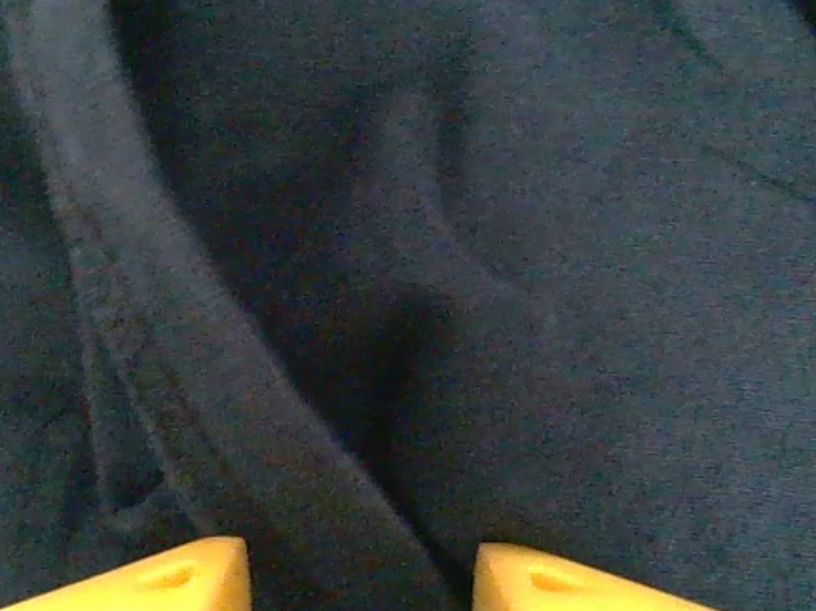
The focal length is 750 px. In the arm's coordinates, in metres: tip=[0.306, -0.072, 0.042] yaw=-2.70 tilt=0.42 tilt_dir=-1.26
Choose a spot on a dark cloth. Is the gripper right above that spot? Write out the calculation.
Dark cloth: pixel (420, 203)
Going straight down, the gripper lands at: (361, 578)
Error right in the image ≈ 0.010 m
Error up in the image ≈ 0.049 m
Image right, in the arm's axes = (cos(yaw), sin(yaw)) = (cos(-2.70), sin(-2.70)) = (-0.904, -0.427)
Image up, in the arm's axes = (-sin(yaw), cos(yaw)) = (0.427, -0.904)
Move = error right * image right + error up * image up = 0.010 * (-0.904, -0.427) + 0.049 * (0.427, -0.904) = (0.012, -0.049) m
New position = tip + move = (0.306, -0.072) + (0.012, -0.049) = (0.318, -0.121) m
Length of the move = sqrt(0.012^2 + (-0.049)^2) = 0.050 m
Lined up (within 0.02 m)? 0.050 >= 0.02, so no
